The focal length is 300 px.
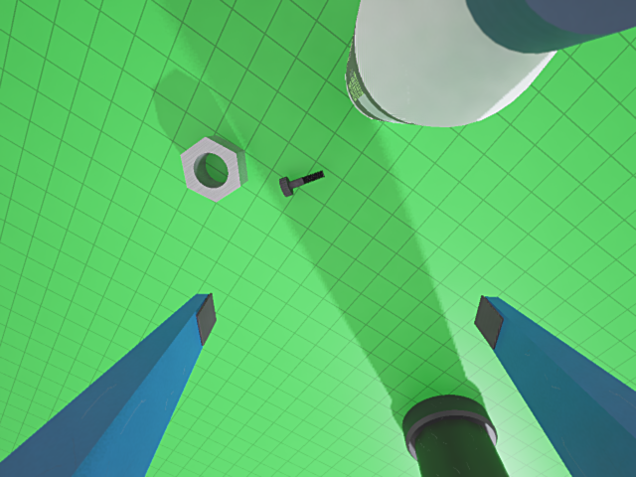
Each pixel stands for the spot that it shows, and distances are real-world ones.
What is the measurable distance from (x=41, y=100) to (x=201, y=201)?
128 millimetres

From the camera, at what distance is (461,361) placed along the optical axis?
0.918ft

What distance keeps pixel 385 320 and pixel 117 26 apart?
0.965 ft

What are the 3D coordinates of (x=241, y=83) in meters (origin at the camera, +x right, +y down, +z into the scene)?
(-0.051, -0.105, 0.200)

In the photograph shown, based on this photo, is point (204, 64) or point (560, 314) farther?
point (560, 314)

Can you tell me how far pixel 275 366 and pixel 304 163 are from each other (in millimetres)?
201

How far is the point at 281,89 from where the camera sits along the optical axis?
0.200 m

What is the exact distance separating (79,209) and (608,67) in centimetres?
39.0

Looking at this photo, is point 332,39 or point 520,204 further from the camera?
point 520,204

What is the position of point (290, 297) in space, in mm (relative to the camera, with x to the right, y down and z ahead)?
(-24, 53, 263)

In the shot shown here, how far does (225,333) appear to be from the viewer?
11.14 inches

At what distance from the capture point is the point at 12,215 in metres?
0.247

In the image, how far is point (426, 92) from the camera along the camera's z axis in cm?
7.7

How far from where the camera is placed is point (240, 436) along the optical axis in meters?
0.339

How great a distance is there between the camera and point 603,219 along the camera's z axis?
8.71 inches

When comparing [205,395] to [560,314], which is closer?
[560,314]

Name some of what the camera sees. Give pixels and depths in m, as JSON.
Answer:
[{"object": "bolt", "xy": [298, 182], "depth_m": 0.213}, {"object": "bottle", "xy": [458, 61], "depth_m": 0.063}, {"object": "nut", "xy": [200, 171], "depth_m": 0.213}]

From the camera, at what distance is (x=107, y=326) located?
0.944ft
